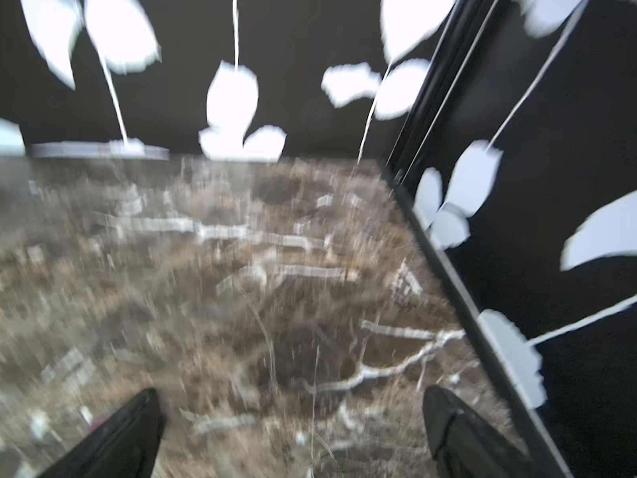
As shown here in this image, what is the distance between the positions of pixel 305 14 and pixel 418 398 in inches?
16.78

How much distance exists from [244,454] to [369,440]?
0.333 feet

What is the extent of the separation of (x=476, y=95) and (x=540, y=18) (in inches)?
3.40

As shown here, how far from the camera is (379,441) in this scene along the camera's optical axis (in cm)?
22.5

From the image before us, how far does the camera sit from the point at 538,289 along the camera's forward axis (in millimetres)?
320

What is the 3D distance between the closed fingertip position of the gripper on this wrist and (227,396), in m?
0.159

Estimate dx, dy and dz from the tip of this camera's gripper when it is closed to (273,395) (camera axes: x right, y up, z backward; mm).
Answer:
(-31, -74, -133)

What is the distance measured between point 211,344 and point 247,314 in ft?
0.143

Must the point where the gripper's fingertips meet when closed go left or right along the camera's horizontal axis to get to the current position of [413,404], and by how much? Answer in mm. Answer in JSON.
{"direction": "right", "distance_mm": 93}

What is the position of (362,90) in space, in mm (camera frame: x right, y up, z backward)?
(65, 213, -429)

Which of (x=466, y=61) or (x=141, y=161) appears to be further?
(x=466, y=61)

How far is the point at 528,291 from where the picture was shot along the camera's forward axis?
33.0cm

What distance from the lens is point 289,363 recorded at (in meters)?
0.246

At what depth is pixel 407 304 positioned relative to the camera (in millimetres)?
314

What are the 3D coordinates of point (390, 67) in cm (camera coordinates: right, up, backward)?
(10.3, 23.5, -41.5)

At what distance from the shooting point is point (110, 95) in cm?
35.0

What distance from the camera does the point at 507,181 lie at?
1.156 ft

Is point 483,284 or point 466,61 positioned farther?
point 466,61

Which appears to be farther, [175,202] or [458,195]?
[458,195]

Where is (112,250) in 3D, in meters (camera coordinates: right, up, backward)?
(-0.231, -0.012, -0.275)

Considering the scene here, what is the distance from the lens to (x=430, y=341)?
11.50 inches

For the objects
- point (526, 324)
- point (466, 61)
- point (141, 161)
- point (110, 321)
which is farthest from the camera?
point (466, 61)

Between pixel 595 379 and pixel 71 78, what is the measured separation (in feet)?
2.193

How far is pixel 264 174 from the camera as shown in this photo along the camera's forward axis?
404 mm

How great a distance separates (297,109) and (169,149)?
0.212 metres

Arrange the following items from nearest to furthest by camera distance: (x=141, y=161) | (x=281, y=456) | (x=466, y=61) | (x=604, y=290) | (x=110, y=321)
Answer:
1. (x=281, y=456)
2. (x=110, y=321)
3. (x=604, y=290)
4. (x=141, y=161)
5. (x=466, y=61)

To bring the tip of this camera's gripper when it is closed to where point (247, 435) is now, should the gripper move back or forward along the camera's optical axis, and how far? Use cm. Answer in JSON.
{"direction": "forward", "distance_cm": 11.2}
